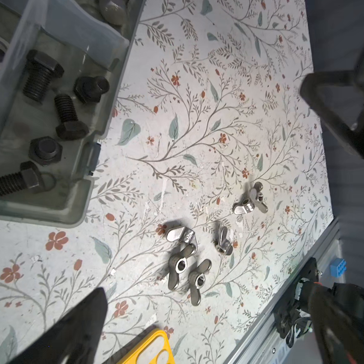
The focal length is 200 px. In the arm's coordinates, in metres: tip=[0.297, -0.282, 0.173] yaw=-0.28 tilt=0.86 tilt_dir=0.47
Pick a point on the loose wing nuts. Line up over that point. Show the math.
Loose wing nuts: at (174, 268)
Where the gripper would land: (107, 244)
Gap right in the picture ≈ 0.075 m
Gap up in the picture ≈ -0.036 m
Picture right, in the arm's axes = (cos(yaw), sin(yaw)) = (cos(-0.28), sin(-0.28)) = (0.961, -0.276)
Picture up, in the arm's axes = (-sin(yaw), cos(yaw)) = (0.276, 0.961)
Move = gap right * picture right + gap up * picture up = 0.075 * (0.961, -0.276) + (-0.036) * (0.276, 0.961) = (0.062, -0.055) m
Target = tip + move = (0.297, -0.282) + (0.062, -0.055) = (0.359, -0.337) m
Distance to move = sqrt(0.062^2 + (-0.055)^2) = 0.083 m
Lined up to begin with (within 0.02 m)? 0.083 >= 0.02, so no
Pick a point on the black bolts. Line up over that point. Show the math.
Black bolts: at (42, 79)
Where the gripper would land: (107, 244)
Gap right in the picture ≈ -0.060 m
Gap up in the picture ≈ 0.136 m
Picture right, in the arm's axes = (cos(yaw), sin(yaw)) = (cos(-0.28), sin(-0.28)) = (0.961, -0.276)
Picture up, in the arm's axes = (-sin(yaw), cos(yaw)) = (0.276, 0.961)
Move = gap right * picture right + gap up * picture up = -0.060 * (0.961, -0.276) + 0.136 * (0.276, 0.961) = (-0.020, 0.147) m
Target = tip + move = (0.297, -0.282) + (-0.020, 0.147) = (0.277, -0.135) m
Distance to move = sqrt((-0.020)^2 + 0.147^2) = 0.148 m
Lined up to begin with (within 0.02 m)? 0.148 >= 0.02, so no
